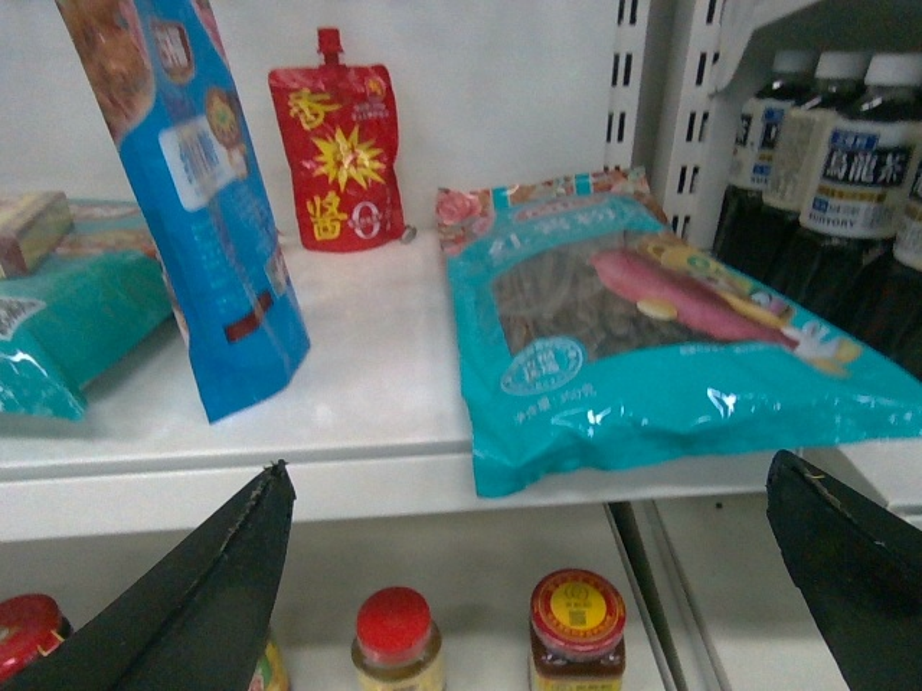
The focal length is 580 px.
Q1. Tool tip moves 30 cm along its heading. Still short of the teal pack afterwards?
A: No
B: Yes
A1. A

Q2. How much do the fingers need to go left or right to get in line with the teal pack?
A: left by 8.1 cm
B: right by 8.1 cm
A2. B

